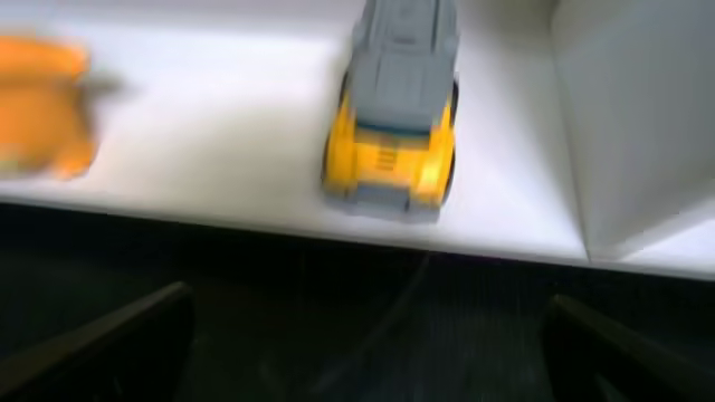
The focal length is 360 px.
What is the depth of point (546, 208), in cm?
18.6
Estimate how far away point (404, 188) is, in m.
0.151
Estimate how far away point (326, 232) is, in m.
0.184
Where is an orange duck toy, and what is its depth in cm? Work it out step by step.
Location: (40, 106)
Opposite edges: (48, 38), (48, 169)
Apparent size = 169 - 38 = 131 px
Real size ~ 6.7 cm
Distance = focal length * real size / apparent size = 360 * 6.7 / 131 = 18.4 cm
